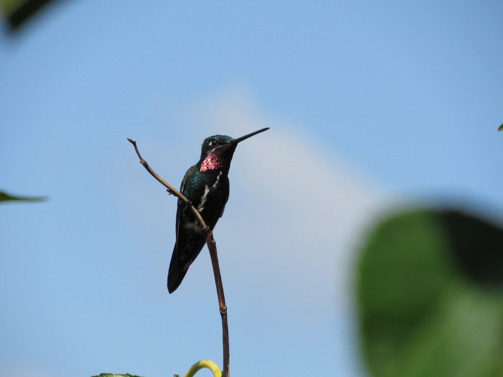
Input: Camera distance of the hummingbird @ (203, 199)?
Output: It's 41.3 centimeters away.
